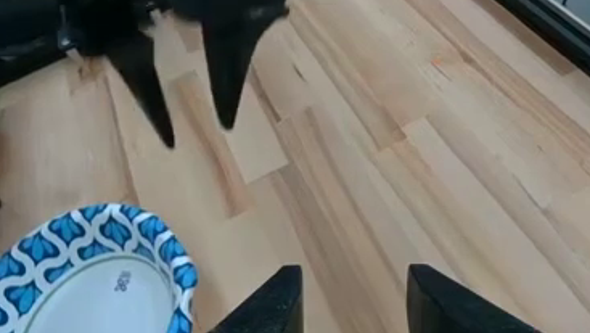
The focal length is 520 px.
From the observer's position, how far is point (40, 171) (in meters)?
0.526

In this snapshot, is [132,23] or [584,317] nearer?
[132,23]

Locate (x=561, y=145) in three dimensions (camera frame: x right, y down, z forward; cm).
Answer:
(20.5, -1.6, 39.2)

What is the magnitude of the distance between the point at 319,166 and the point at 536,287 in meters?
0.192

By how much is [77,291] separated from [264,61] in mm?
281

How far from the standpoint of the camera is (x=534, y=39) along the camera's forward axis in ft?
1.533

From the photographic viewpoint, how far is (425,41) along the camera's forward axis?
1.641 feet

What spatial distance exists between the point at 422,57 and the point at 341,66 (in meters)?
0.076

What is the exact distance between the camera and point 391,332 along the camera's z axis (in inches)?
13.30

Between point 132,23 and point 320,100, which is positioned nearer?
point 132,23

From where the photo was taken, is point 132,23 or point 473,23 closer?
point 132,23

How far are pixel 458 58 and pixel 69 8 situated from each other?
350 millimetres

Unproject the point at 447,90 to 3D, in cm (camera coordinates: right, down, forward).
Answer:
(13.4, -6.6, 45.5)

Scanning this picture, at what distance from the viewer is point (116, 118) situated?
1.795 ft

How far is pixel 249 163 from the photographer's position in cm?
46.1

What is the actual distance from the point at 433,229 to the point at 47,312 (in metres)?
0.309

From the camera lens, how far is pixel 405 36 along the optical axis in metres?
0.512

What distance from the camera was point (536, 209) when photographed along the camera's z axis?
0.365 m

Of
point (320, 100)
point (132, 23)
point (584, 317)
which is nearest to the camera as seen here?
point (132, 23)

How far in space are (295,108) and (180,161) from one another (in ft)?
0.381

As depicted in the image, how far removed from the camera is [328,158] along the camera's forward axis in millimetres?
443

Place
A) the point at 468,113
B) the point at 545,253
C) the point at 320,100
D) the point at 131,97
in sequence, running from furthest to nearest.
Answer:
1. the point at 131,97
2. the point at 320,100
3. the point at 468,113
4. the point at 545,253

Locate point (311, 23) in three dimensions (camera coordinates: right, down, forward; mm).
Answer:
(18, -151, 562)
